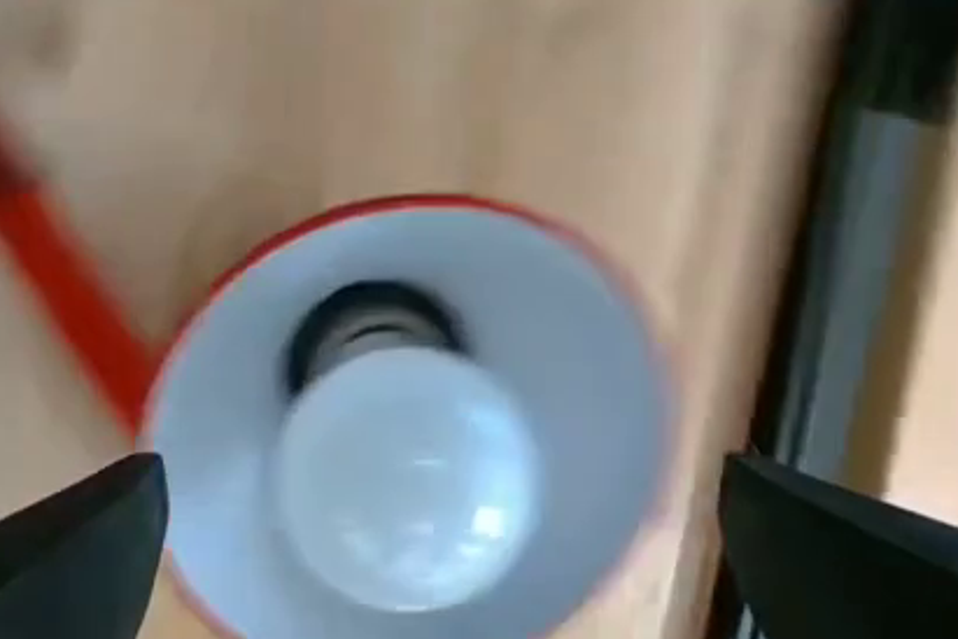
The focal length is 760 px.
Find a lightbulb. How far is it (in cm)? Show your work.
Location: (402, 476)
Endpoints: (407, 346), (407, 612)
Size in pixels = 612 - 346 = 266 px
True size ~ 5.7 cm
Distance = focal length * true size / size in pixels = 760 * 5.7 / 266 = 16.3 cm
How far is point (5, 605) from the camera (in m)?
0.068
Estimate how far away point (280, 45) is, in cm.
27.2
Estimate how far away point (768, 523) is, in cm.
9.3
